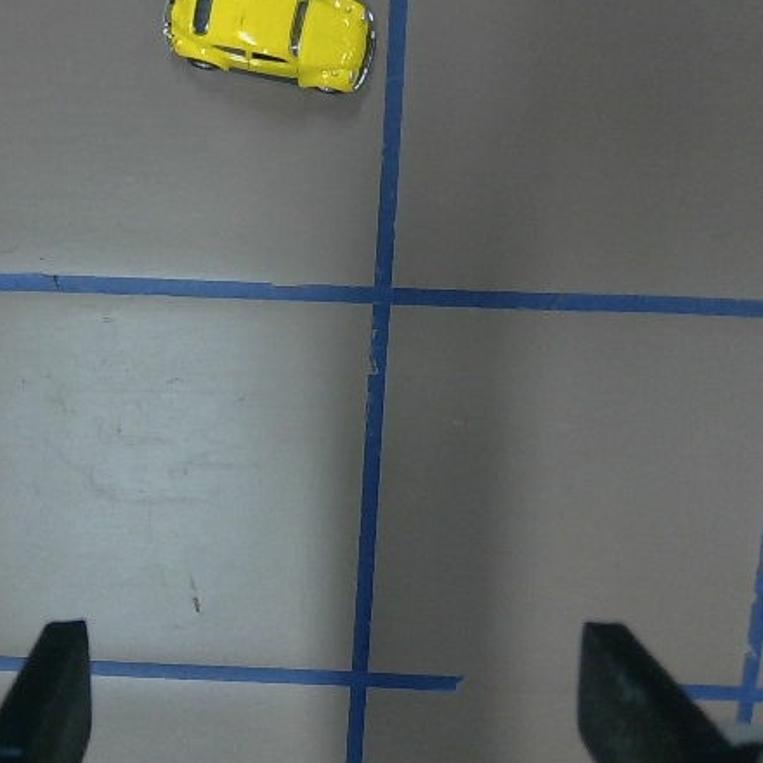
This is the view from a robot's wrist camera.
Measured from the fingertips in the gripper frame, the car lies 1 in left, 8 in up and 11 in forward.
